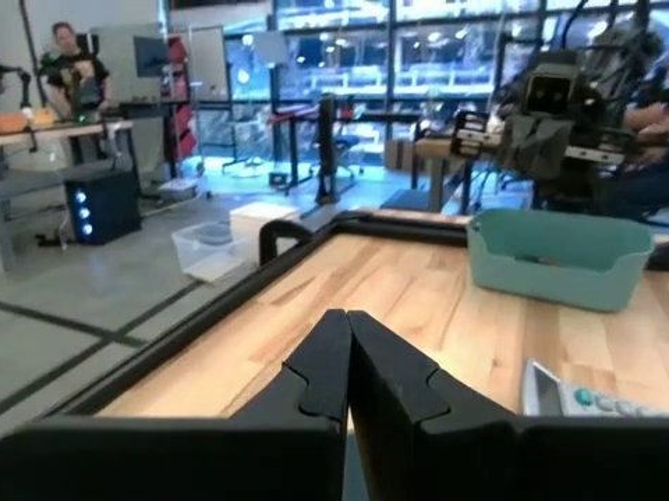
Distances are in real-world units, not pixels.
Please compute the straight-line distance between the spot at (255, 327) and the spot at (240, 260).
2.36 meters.
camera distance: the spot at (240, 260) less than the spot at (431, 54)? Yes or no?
Yes.
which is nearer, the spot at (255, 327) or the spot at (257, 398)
The spot at (257, 398).
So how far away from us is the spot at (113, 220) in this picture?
3.34 meters.
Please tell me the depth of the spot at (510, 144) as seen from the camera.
0.50 meters.
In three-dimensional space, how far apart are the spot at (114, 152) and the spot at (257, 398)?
4.01 meters.
